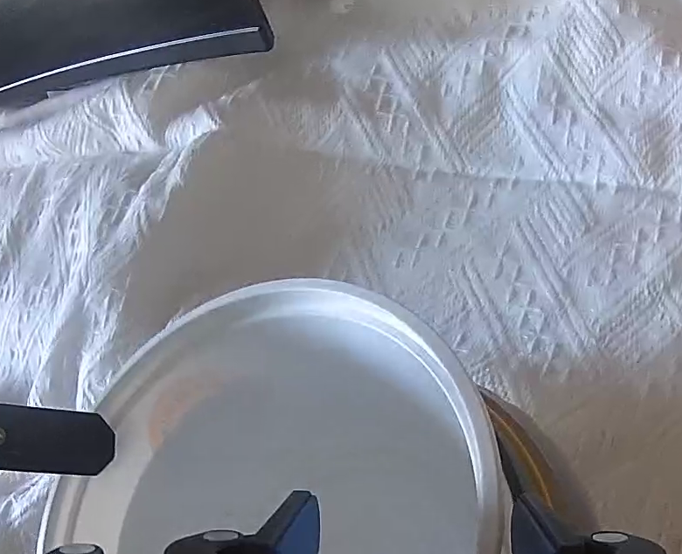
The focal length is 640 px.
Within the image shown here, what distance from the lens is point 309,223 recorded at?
38.2cm

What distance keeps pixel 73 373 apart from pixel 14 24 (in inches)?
11.42

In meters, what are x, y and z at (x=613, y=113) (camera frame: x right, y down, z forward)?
(0.147, -0.093, 0.329)

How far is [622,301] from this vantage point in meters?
0.28

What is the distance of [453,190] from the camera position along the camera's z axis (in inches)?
14.22

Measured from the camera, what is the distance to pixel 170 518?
17.5 centimetres

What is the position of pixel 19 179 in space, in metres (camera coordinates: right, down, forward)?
(-0.266, -0.086, 0.489)

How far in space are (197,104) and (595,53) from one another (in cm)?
24.7

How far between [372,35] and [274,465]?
311 mm

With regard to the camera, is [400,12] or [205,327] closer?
[205,327]

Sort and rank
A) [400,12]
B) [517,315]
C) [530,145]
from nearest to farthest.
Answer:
[517,315]
[530,145]
[400,12]

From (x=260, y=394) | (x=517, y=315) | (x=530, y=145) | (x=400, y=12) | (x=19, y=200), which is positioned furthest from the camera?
(x=19, y=200)

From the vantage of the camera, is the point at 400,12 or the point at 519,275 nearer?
the point at 519,275

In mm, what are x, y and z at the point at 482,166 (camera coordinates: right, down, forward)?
(79, -64, 360)

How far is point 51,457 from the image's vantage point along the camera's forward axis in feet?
0.55

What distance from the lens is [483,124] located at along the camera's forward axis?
36.2cm

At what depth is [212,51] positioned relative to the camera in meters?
0.39

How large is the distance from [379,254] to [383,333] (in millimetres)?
209

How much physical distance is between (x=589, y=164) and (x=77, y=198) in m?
0.34

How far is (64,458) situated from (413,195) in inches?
9.90

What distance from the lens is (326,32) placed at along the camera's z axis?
40.1 centimetres

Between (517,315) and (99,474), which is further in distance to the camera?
(517,315)

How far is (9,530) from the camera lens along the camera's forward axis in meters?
0.34
